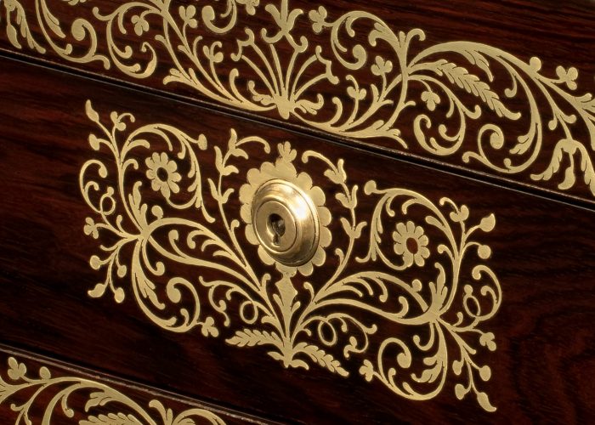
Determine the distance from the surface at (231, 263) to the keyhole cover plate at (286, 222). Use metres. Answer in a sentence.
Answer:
My estimate is 0.023 metres.
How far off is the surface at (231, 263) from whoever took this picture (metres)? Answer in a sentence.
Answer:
The camera is 0.475 metres from the surface at (231, 263).
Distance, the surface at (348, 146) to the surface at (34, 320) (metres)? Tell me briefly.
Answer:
About 0.105 metres.
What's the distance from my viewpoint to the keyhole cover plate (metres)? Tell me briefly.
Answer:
Approximately 0.459 metres.
